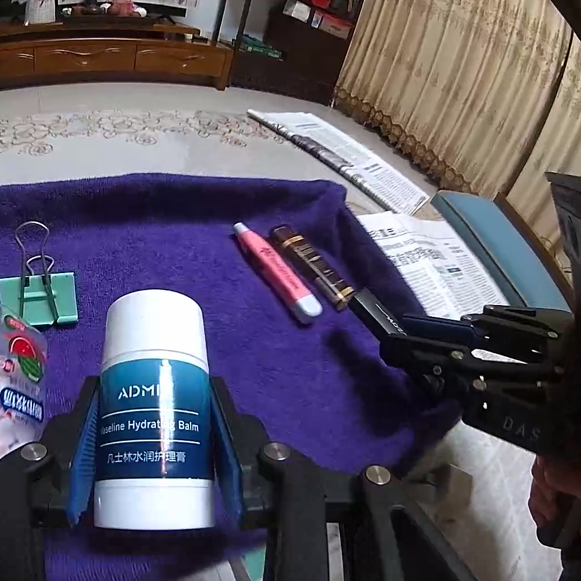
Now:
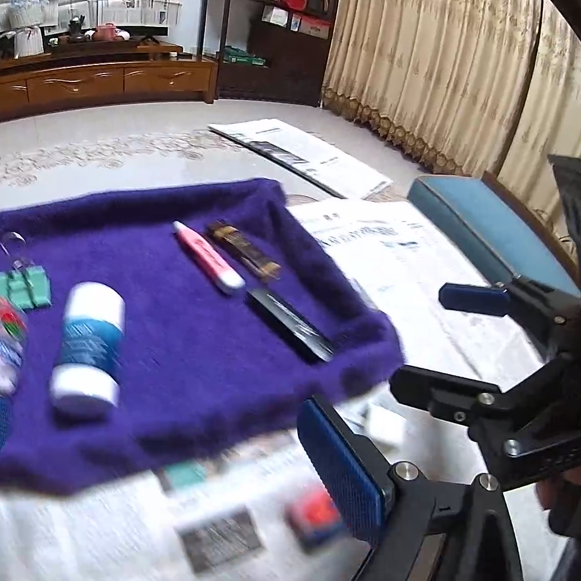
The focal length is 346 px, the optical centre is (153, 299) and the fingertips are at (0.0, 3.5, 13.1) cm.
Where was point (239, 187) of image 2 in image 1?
[305, 188]
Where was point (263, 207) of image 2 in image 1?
[332, 215]
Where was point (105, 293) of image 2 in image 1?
[181, 310]
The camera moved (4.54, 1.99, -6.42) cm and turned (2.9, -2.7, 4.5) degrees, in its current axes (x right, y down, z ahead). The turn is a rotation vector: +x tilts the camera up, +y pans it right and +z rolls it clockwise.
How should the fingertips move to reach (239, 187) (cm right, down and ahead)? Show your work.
In image 1: (305, 188)
Lens distortion: too large to triangulate
Estimated depth: about 31.3 cm
Right of the camera: about 8.2 cm
Down from the camera: about -10.7 cm
From the fingertips = (right, down, depth) - fingertips = (8.2, -10.7, 31.3) - (0.0, 3.5, 13.1) = (8.2, -14.2, 18.2) cm
Is that point where the fingertips would close? no
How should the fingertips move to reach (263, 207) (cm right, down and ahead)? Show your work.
In image 1: (332, 215)
Lens distortion: too large to triangulate
Estimated depth: about 30.6 cm
Right of the camera: about 10.3 cm
Down from the camera: about -8.7 cm
From the fingertips = (right, down, depth) - fingertips = (10.3, -8.7, 30.6) - (0.0, 3.5, 13.1) = (10.3, -12.2, 17.5) cm
Is that point where the fingertips would close? no
